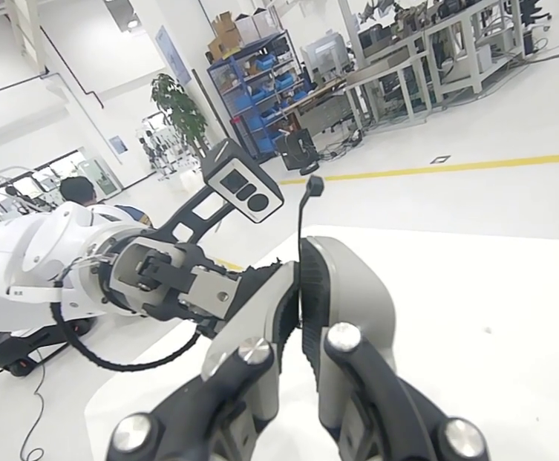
camera depth of the spot at column 393, row 289: 0.48 meters
camera depth of the spot at column 32, row 129: 6.19 meters
camera depth of the spot at column 127, row 136: 6.42 meters
camera depth of the spot at column 67, row 366: 2.32 meters
camera depth of the spot at column 126, row 110: 6.34 meters
